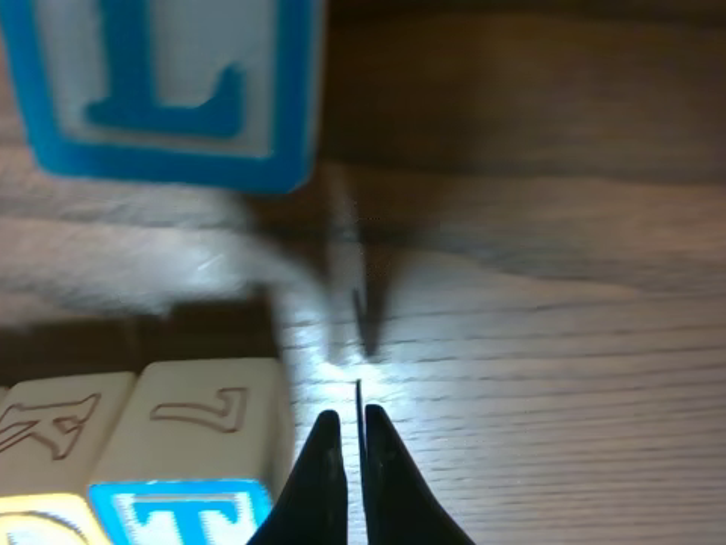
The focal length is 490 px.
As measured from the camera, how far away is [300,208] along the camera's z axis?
0.288ft

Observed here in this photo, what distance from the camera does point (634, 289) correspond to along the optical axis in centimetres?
9.9

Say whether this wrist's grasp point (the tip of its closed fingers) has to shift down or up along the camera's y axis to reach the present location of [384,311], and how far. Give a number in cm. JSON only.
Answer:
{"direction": "up", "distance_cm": 2.7}

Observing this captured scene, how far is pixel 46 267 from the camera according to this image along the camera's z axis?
0.301ft

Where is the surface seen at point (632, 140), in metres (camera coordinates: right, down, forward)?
(0.045, -0.022, 0.084)

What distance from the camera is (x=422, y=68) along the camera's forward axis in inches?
3.03

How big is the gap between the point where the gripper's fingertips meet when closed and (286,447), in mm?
13

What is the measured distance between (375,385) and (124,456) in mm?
52

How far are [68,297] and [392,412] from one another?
0.074 m

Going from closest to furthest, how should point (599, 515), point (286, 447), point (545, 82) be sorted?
point (545, 82), point (286, 447), point (599, 515)

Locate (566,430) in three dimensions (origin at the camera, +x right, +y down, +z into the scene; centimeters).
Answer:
(4.8, 3.7, 11.8)

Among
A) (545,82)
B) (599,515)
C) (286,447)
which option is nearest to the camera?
(545,82)

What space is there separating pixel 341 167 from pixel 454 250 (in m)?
0.027

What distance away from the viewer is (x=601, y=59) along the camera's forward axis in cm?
7.8

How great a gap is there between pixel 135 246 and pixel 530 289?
0.251 feet

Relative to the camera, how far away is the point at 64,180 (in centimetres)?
8.3

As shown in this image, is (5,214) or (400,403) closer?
(5,214)

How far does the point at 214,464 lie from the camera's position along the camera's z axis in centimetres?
8.0

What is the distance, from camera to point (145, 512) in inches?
3.19

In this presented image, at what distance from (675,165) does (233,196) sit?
77 mm

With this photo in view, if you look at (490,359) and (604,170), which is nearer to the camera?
(604,170)

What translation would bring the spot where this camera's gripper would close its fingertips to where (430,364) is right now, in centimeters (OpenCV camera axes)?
(1.9, -1.5, 1.2)

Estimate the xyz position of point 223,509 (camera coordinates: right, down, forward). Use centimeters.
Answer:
(-2.4, 4.0, 8.1)

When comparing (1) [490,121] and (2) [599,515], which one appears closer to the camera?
(1) [490,121]

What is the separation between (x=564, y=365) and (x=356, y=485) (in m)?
0.060

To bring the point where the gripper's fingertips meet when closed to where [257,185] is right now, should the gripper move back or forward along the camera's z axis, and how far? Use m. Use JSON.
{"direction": "back", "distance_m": 0.041}

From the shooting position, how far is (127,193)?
8.5cm
